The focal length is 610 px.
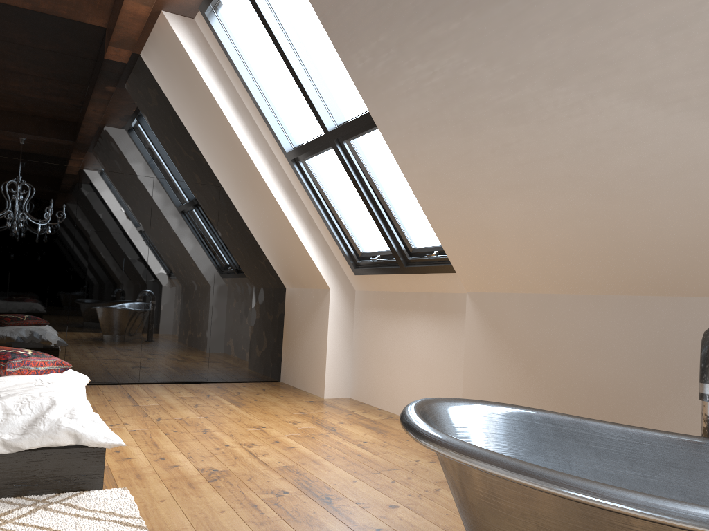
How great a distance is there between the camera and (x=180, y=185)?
6.11 metres

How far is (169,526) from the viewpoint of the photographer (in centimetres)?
237

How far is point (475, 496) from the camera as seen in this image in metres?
1.59

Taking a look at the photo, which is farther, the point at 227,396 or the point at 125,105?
the point at 125,105

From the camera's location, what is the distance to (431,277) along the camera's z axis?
456 cm

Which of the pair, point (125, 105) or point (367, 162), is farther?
point (125, 105)

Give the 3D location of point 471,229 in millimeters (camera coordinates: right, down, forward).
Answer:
(661, -206, 3479)

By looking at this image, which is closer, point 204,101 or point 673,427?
point 673,427

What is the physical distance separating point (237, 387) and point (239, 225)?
5.43 feet

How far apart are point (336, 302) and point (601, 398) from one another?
3066mm

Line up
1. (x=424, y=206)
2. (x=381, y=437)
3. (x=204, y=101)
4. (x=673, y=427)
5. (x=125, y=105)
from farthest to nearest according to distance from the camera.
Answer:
(x=125, y=105), (x=204, y=101), (x=381, y=437), (x=424, y=206), (x=673, y=427)

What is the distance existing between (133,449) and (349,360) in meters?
2.56

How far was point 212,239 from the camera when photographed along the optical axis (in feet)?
20.5

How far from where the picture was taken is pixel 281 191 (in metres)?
5.45

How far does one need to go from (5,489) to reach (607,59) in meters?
2.95

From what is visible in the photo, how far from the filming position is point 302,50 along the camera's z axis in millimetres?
4261

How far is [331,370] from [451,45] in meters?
3.51

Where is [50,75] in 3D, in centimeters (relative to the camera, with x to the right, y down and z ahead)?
(-277, -174, 559)

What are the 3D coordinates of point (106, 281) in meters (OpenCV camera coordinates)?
(-2.33, 0.15, 5.77)

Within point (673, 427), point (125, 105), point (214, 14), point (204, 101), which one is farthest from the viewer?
point (125, 105)

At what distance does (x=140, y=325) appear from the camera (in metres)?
5.90

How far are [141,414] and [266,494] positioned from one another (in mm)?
2000

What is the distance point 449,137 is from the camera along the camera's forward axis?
3176 millimetres
